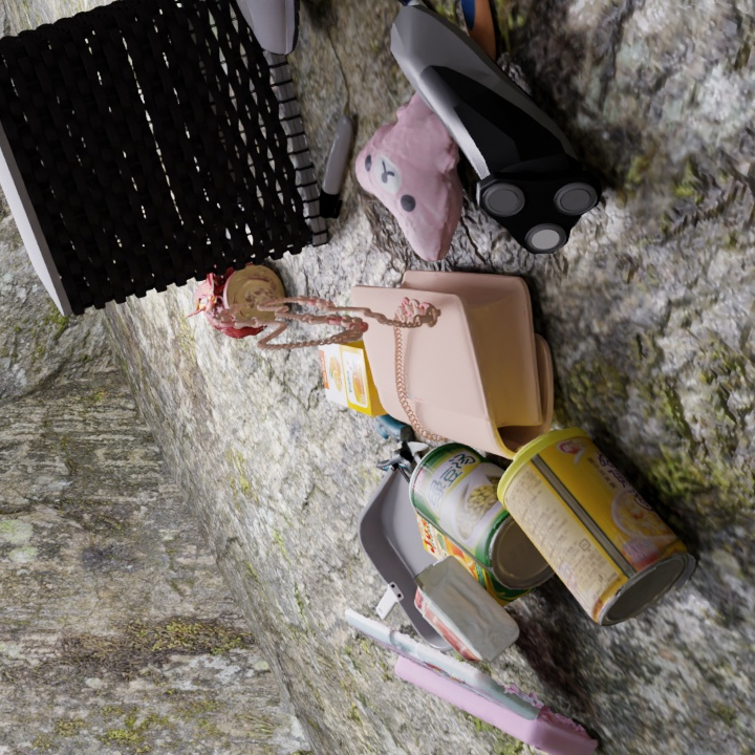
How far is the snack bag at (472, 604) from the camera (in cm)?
76.0
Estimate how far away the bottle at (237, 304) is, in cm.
111.4
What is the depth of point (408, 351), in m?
0.578
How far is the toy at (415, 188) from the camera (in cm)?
60.9
